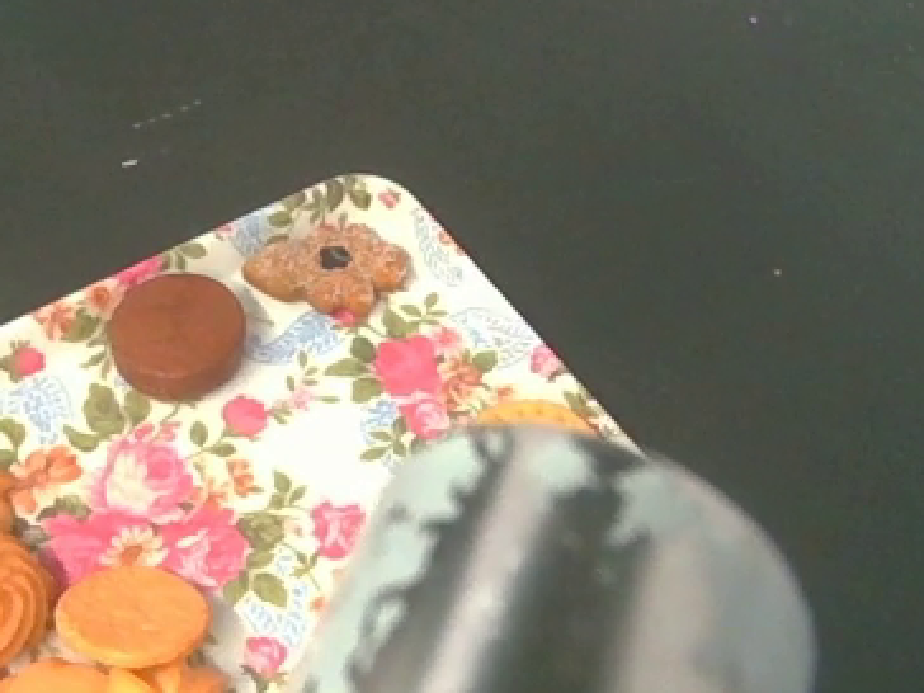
Would pulling the flower-patterned rectangular tray seen at (217,486) to the left bring it closer to the centre of the photo?
No.
If air were blown at the orange cookie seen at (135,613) from the photo's middle outward, which way would the orange cookie be pushed, right or left?
Left.
Which side edge of the frame is the orange cookie closest to: right or left?
Left.
